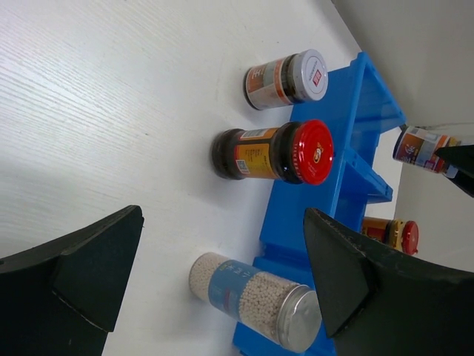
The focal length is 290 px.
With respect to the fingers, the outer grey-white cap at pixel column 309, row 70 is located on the right.
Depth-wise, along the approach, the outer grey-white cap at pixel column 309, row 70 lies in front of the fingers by 0.241 m.
